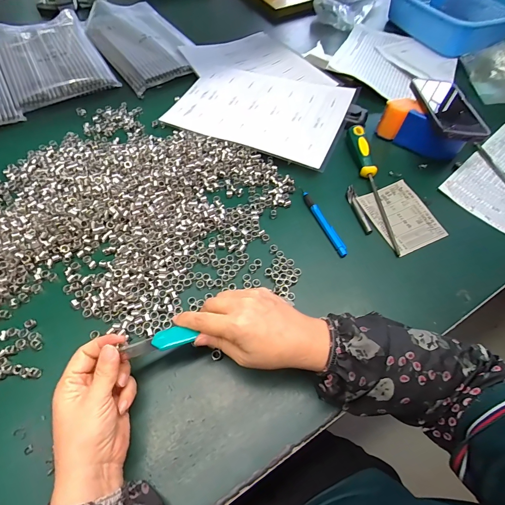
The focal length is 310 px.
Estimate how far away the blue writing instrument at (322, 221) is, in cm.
44.0
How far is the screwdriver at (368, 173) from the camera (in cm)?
46.8
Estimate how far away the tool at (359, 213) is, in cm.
45.6
